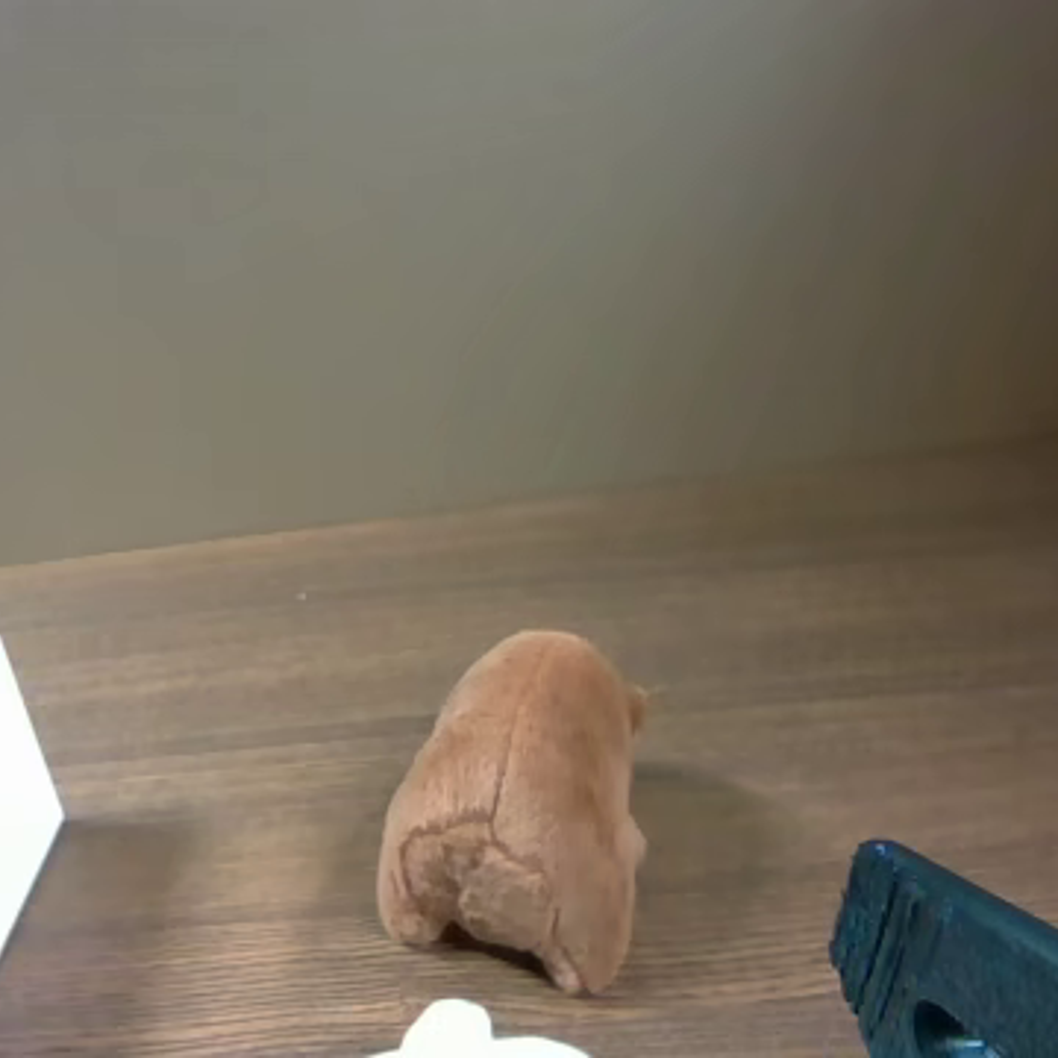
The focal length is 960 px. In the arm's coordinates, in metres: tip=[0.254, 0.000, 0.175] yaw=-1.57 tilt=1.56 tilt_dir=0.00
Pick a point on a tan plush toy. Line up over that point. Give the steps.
Tan plush toy: at (512, 847)
Spot straight below the gripper: below the picture
Error right in the picture ≈ 0.018 m
Error up in the picture ≈ 0.139 m
Picture right, in the arm's axes = (cos(yaw), sin(yaw)) = (cos(-1.57), sin(-1.57)) = (0.001, -1.000)
Picture up, in the arm's axes = (-sin(yaw), cos(yaw)) = (1.000, 0.001)
Move = error right × picture right + error up × picture up = 0.018 × (0.001, -1.000) + 0.139 × (1.000, 0.001) = (0.139, -0.018) m
Goal = tip + move = (0.254, 0.000) + (0.139, -0.018) = (0.393, -0.018) m
Length of the move = √(0.139² + (-0.018)²) = 0.140 m
Lined up before moving (within 0.02 m)? 0.140 ≥ 0.02, so no
